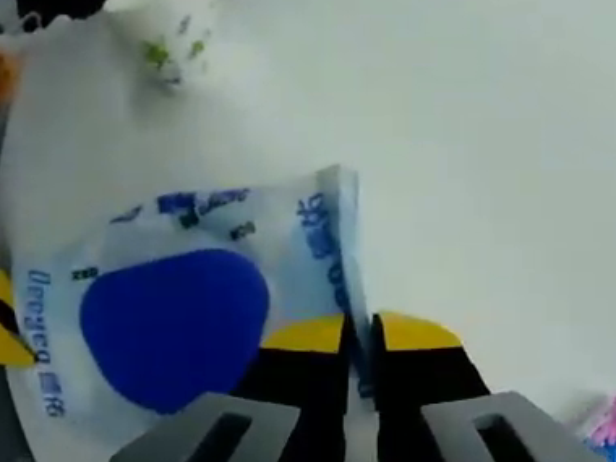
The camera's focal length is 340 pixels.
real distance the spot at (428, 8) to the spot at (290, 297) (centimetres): 22.8
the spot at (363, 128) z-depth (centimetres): 17.8
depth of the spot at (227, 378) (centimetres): 13.5
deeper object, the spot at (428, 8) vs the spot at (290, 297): spot at (428, 8)
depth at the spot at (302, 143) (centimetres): 18.1
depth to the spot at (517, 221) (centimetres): 14.2
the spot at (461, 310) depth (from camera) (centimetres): 13.5
